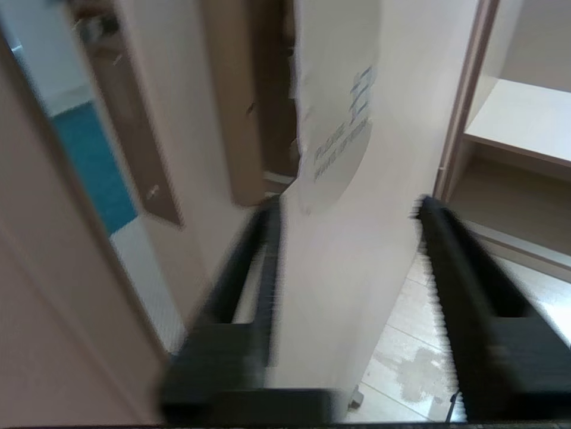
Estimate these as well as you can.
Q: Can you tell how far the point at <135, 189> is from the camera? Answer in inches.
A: About 8.1 in from the camera.
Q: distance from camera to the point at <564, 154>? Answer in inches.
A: 40.9 in, roughly.
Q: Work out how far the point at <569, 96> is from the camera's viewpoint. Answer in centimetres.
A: 127.6 cm or so.
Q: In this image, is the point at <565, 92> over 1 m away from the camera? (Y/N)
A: Y.
